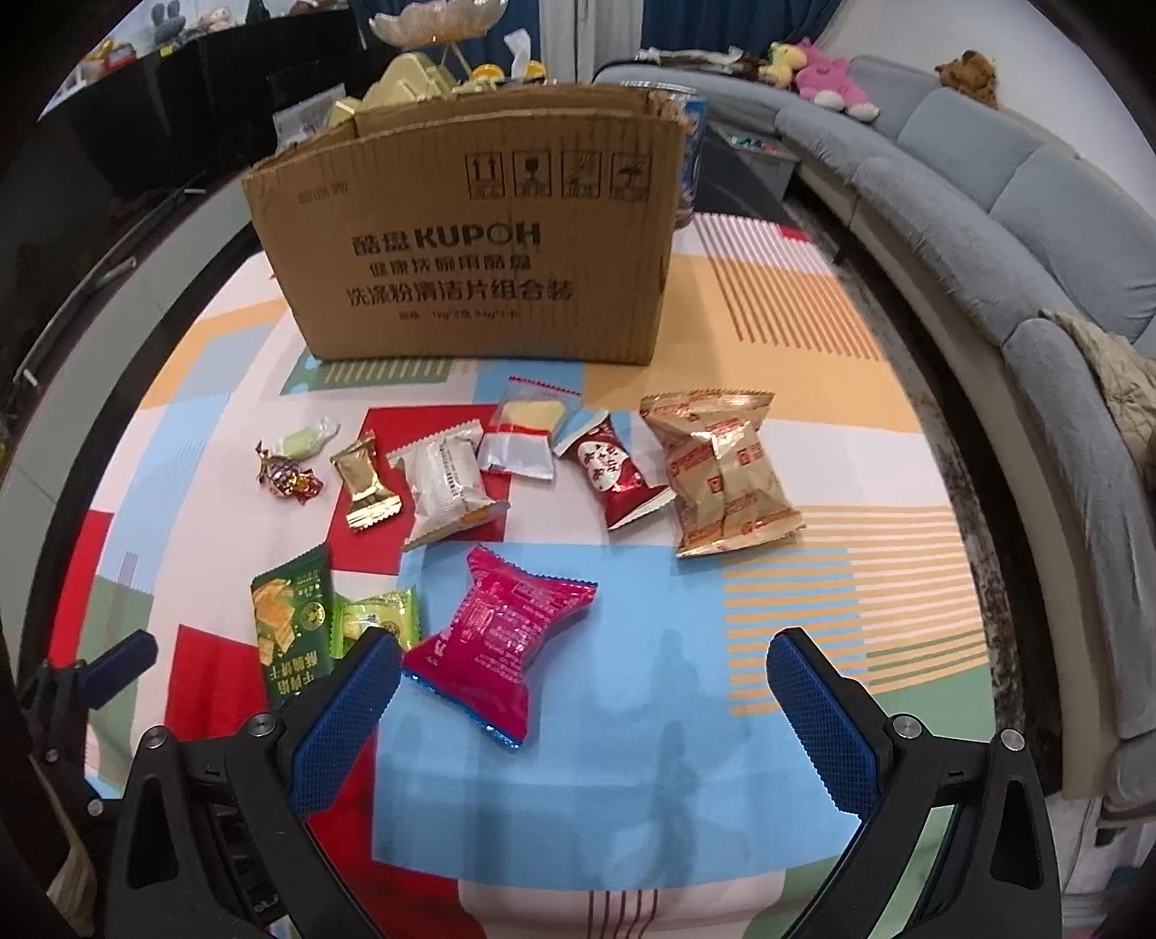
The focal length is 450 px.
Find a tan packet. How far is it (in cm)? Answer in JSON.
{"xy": [722, 473], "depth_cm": 18.3}
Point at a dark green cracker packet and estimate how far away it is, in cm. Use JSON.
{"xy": [292, 621], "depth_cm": 17.1}
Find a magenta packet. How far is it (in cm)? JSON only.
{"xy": [506, 635], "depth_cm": 15.3}
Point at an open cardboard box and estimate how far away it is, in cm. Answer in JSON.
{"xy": [477, 245], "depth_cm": 18.9}
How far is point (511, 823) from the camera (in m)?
0.142
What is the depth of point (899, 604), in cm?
18.6
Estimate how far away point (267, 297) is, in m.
0.331
